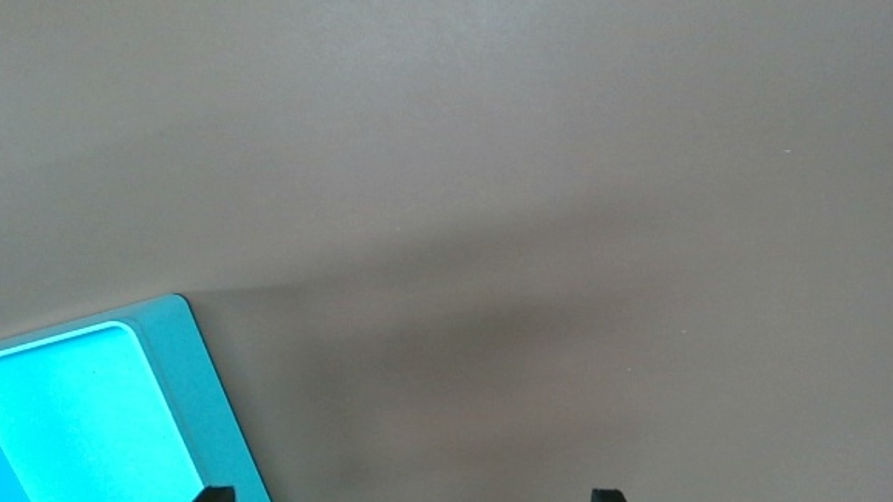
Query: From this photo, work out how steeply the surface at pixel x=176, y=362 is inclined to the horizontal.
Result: 89 deg
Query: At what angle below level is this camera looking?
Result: 77 deg
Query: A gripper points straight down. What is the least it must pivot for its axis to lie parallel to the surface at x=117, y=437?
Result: 89 deg
